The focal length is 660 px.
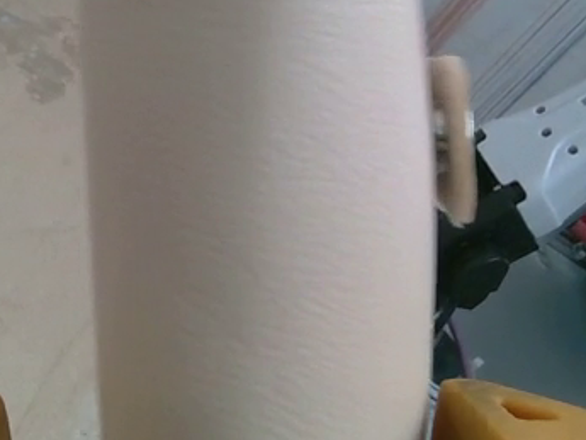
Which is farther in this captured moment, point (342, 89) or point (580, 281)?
point (580, 281)

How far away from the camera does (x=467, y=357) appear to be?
0.55 meters

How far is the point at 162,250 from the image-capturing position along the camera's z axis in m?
0.07

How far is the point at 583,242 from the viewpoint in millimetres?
874

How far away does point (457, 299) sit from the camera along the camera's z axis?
17.99 inches

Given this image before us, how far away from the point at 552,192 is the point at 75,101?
324mm

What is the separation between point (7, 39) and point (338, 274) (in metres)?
0.47

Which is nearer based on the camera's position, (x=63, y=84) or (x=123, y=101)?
(x=123, y=101)

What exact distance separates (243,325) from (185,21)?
3.0 centimetres

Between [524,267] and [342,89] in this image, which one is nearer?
[342,89]

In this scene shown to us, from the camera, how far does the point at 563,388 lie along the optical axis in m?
0.62

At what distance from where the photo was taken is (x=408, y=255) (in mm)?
77

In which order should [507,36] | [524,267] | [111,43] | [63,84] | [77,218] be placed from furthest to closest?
[524,267], [507,36], [63,84], [77,218], [111,43]

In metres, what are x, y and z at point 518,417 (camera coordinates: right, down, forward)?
(0.027, 0.024, 0.086)

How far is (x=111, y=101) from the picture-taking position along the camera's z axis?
0.211 ft

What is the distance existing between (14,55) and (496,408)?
462 mm

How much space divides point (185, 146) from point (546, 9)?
682 millimetres

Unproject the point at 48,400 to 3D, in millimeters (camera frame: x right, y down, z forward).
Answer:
(-118, 87, 314)

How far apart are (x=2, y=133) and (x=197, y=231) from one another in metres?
0.39

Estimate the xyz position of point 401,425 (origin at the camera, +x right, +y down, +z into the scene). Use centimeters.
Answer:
(1.2, 2.2, 7.6)

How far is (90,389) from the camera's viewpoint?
0.33 metres

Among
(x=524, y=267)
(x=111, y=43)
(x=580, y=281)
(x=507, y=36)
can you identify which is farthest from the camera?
(x=580, y=281)

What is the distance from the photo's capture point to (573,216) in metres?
0.41
